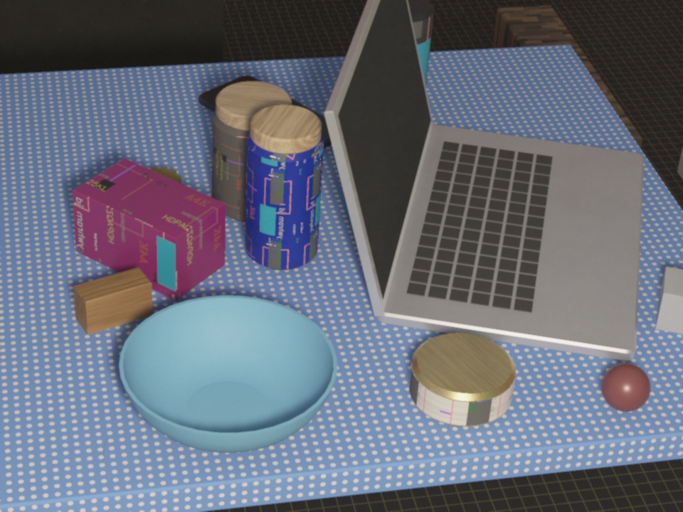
Operator: distance camera the can at (462, 380)
No need to be exact. Spell it out.
Robot: four feet
Operator: Please give distance of the bowl at (228, 372) from the ball at (625, 387). No need to be exact. Spell it out.
Robot: one foot
Operator: What's the distance from my viewpoint to the block at (113, 301)? No need to be exact. Spell it out.
Robot: four feet
Operator: I want to know how far the ball at (625, 387) is from the camera. No need to be exact. Spell it out.
Robot: four feet
